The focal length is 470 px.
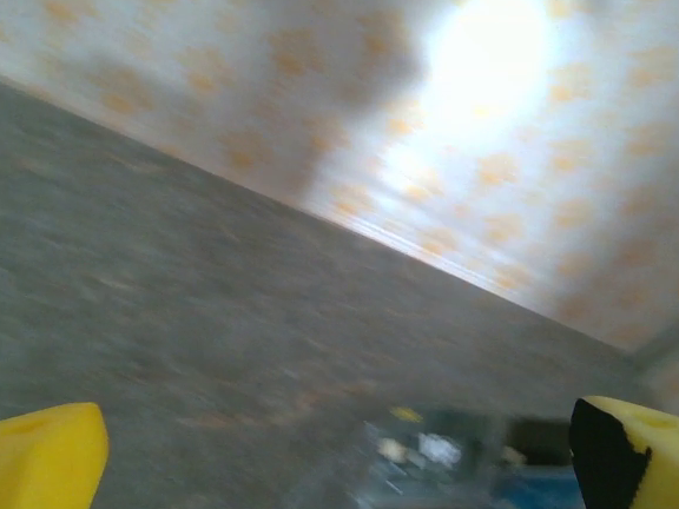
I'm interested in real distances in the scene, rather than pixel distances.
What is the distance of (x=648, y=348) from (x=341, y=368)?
67.6 cm

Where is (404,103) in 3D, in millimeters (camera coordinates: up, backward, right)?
(171, -523, 74)

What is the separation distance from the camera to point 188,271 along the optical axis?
39.8cm

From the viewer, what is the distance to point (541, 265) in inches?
27.24

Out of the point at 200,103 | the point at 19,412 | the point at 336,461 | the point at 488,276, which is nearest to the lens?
the point at 19,412

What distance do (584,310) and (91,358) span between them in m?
0.73

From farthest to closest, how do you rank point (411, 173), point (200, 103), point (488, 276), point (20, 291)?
point (488, 276) > point (411, 173) > point (200, 103) > point (20, 291)

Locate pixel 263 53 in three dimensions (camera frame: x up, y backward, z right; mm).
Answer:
(209, -478, -79)

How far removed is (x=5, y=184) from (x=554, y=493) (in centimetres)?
45.8

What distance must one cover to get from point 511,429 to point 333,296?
0.23 metres

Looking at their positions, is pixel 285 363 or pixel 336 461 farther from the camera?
pixel 285 363

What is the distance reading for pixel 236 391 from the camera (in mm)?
336

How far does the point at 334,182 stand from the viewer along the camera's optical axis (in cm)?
57.5

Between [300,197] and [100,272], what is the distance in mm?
282

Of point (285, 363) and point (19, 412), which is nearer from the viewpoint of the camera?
point (19, 412)

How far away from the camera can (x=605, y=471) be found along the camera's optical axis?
83 mm

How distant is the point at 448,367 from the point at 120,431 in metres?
0.34

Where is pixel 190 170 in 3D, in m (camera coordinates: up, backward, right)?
(0.094, -0.515, -0.167)

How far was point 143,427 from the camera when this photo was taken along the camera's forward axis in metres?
0.28

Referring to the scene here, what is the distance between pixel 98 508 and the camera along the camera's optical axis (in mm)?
238

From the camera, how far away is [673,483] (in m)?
0.07

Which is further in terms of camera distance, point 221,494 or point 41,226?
point 41,226

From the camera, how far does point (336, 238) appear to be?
57.6cm
